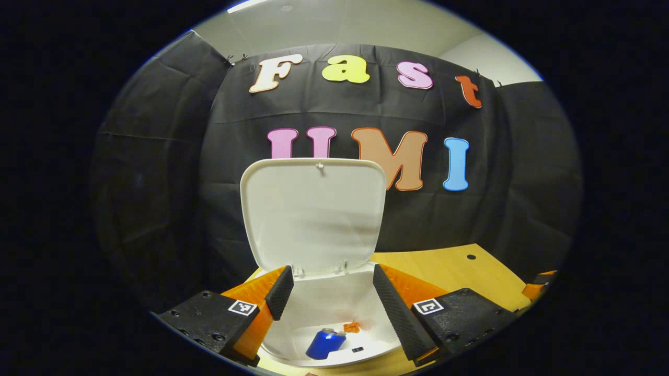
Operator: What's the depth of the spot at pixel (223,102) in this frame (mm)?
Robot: 635
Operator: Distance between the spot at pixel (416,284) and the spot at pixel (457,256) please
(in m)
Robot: 0.815
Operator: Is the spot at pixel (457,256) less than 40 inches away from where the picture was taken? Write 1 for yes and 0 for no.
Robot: 1
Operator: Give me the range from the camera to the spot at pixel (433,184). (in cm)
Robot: 64.4
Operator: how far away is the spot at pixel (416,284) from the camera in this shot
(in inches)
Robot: 3.6
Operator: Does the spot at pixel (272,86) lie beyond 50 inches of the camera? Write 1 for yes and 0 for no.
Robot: 0
